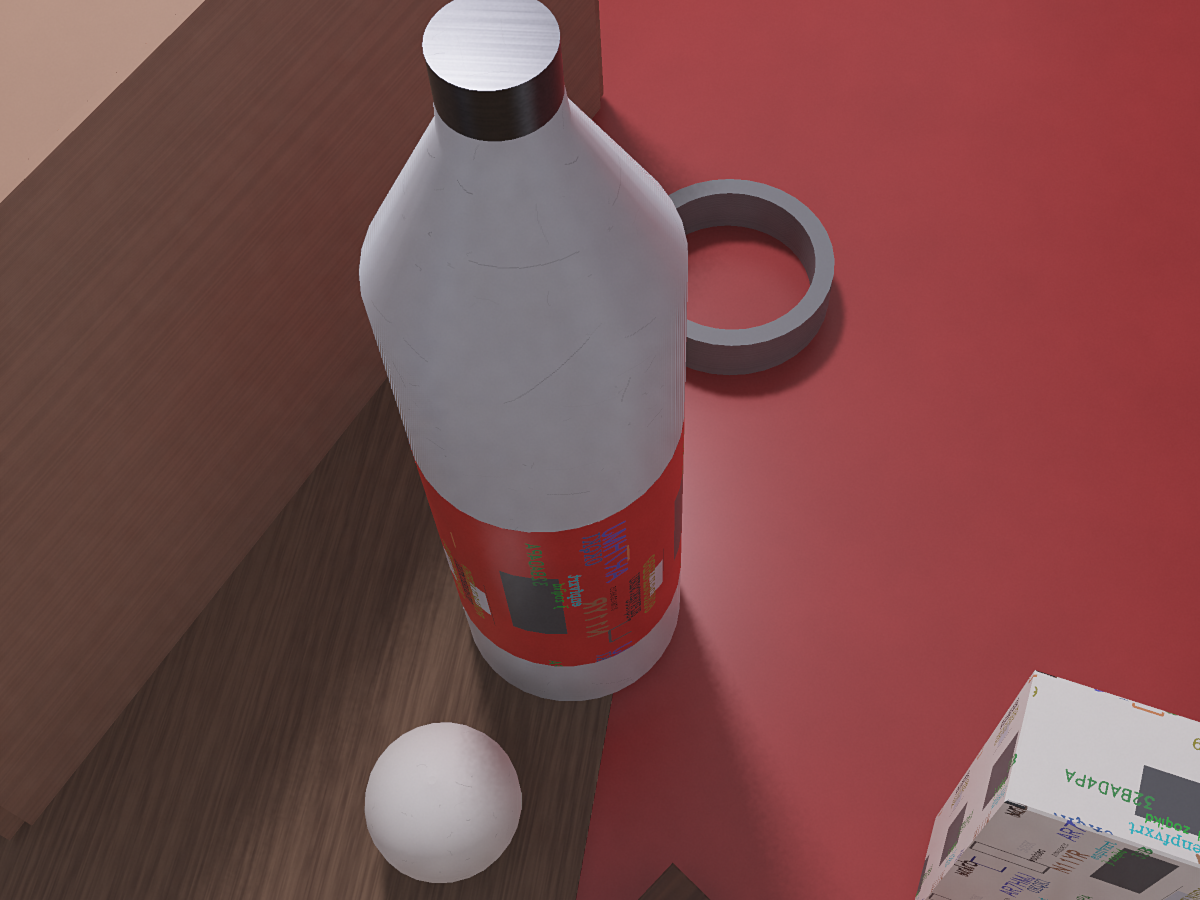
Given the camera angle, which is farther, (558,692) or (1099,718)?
(558,692)

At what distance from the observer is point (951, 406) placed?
61.3cm

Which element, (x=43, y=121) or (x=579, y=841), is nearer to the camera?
(x=43, y=121)

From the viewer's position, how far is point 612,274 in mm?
341

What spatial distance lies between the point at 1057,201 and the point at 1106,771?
0.370m

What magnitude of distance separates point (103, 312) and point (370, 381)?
190 mm

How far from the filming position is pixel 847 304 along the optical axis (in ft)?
2.106

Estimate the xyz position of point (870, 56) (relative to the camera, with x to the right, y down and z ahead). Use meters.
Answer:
(0.139, -0.203, 0.716)

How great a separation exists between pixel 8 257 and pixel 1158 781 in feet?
1.132

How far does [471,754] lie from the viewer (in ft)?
1.611

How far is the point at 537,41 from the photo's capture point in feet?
0.988

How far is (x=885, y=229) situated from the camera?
662mm

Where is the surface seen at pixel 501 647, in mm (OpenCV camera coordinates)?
(-37, 74, 521)

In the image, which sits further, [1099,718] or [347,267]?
[347,267]

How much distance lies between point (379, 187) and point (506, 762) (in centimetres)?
22.8

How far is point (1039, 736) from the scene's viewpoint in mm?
375

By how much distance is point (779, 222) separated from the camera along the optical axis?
2.125ft
